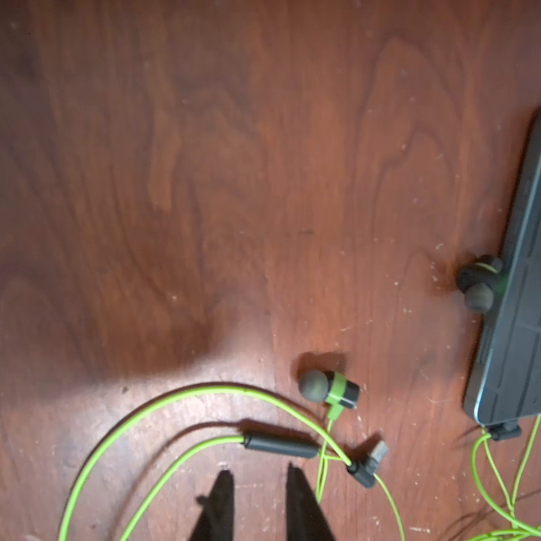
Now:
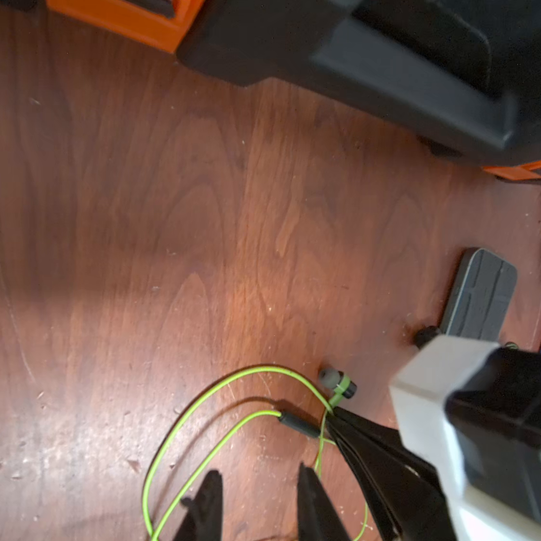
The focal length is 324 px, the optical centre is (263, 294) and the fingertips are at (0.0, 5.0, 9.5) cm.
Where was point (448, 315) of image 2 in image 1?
[515, 230]
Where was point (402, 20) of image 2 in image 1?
out of view
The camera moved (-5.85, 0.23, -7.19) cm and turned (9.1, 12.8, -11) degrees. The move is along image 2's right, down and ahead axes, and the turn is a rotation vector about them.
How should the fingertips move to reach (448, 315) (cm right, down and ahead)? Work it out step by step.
In image 1: (515, 230)
Lens distortion: small
Without the rotation = (515, 230) rotated by (-9.1, -12.8, 11) degrees = (415, 323)
Shift in x = 415 − 448 = -33 px
Pixels from centre = 415 − 263 = 152 px
Depth = (focal length × move right − pixels from centre × move ahead) ÷ shift = (324 × (-5.85) − 152 × (-7.19)) ÷ (-33) = (-1895.4 − (-1092.88)) ÷ (-33) = -802.52 ÷ (-33) = 24.3 cm
Right of the camera = (x − centre x) × depth ÷ focal length = (448 − 263) × 24.3 ÷ 324 = 13.9 cm
Down from the camera = (y − centre y) × depth ÷ focal length = (315 − 294) × 24.3 ÷ 324 = 1.6 cm
From the fingertips = (right, down, depth) − fingertips = (13.9, 1.6, 24.3) − (0.0, 5.0, 9.5) = (13.9, -3.4, 14.8) cm
Would closing now pinch that exact spot? no
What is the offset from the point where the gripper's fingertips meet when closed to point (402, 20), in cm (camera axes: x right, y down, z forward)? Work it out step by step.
In image 1: out of view, so can't triangulate
Estimated depth ≈ 12.7 cm
Right of the camera ≈ 5.5 cm
Down from the camera ≈ -10.1 cm
From the fingertips = (right, down, depth) − fingertips = (5.5, -10.1, 12.7) − (0.0, 5.0, 9.5) = (5.5, -15.1, 3.2) cm
Would closing now pinch that exact spot? no
